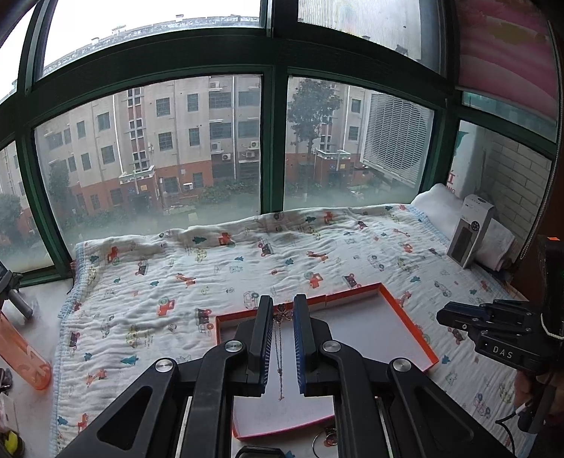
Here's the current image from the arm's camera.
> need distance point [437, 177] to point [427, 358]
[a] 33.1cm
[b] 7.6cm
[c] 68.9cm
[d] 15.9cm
c
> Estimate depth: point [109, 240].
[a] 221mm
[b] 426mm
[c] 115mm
b
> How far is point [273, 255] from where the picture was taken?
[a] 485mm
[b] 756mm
a
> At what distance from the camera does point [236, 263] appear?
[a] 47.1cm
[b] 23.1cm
a
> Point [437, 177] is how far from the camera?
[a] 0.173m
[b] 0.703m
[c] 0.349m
b
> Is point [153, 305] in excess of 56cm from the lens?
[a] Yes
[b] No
b
